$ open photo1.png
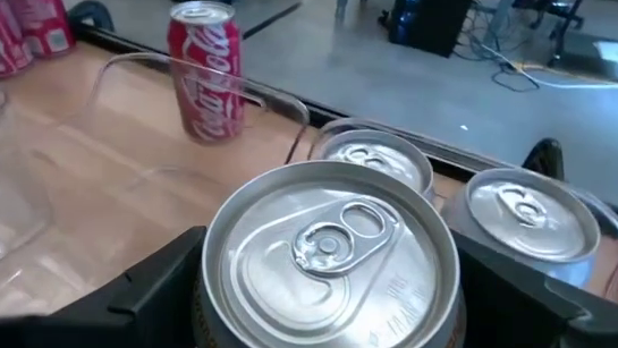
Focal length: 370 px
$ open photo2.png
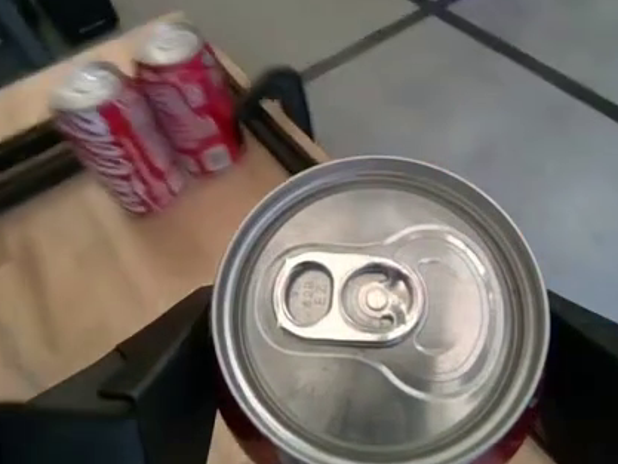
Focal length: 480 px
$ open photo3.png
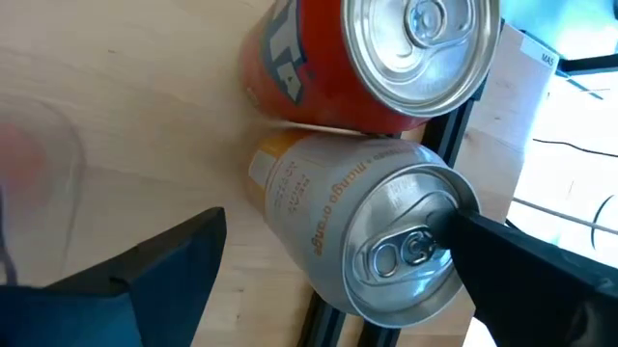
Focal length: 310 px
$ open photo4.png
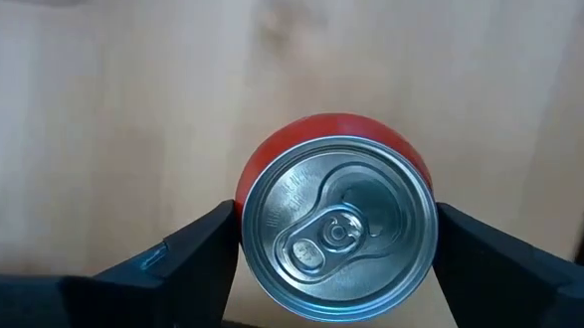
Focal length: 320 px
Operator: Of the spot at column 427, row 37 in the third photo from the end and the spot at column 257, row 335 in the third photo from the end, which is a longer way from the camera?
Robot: The spot at column 427, row 37 in the third photo from the end lies farther out.
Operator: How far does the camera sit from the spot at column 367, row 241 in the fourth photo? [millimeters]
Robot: 92 millimetres, roughly.
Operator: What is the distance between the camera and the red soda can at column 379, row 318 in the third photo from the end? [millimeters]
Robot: It's roughly 75 millimetres from the lens.
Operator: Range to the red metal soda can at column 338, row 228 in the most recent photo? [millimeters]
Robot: The depth is 92 millimetres.
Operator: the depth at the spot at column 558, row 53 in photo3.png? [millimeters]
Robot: Estimated at 254 millimetres.
